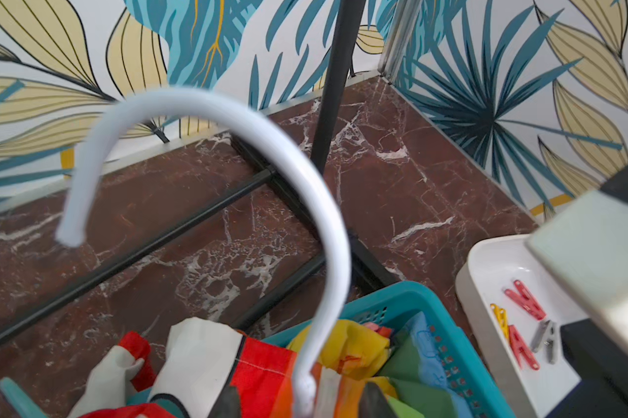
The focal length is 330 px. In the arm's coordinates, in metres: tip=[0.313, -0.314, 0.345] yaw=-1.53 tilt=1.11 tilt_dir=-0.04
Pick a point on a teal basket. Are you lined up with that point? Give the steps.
Teal basket: at (454, 354)
Spot straight below the gripper: (299, 396)
Gap right in the picture: about 0.194 m
Gap up in the picture: about 0.074 m
Picture right, in the arm's axes = (cos(yaw), sin(yaw)) = (cos(-1.53), sin(-1.53)) = (0.041, -0.999)
Picture up, in the arm's axes = (-sin(yaw), cos(yaw)) = (0.999, 0.041)
Move = gap right * picture right + gap up * picture up = 0.194 * (0.041, -0.999) + 0.074 * (0.999, 0.041) = (0.082, -0.191) m
Target = tip + move = (0.313, -0.314) + (0.082, -0.191) = (0.395, -0.505) m
Length of the move = sqrt(0.082^2 + (-0.191)^2) = 0.208 m
Lined up (within 0.02 m)? 0.208 >= 0.02, so no
